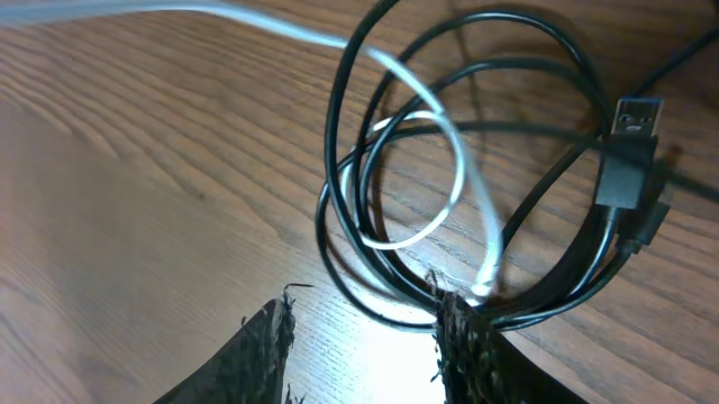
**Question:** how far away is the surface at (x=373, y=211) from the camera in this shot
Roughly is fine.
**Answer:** 20 centimeters

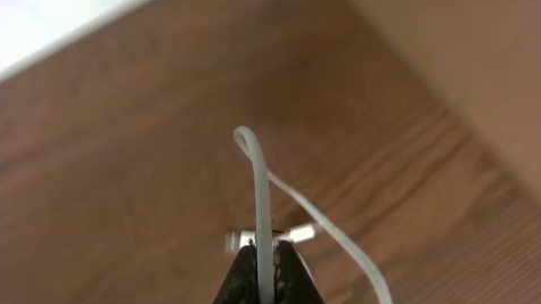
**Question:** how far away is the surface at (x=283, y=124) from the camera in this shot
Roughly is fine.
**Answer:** 32 centimeters

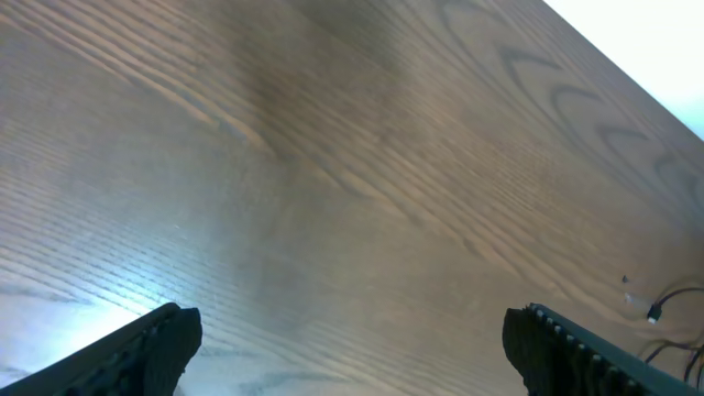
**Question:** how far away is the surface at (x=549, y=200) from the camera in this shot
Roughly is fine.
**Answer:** 48 centimeters

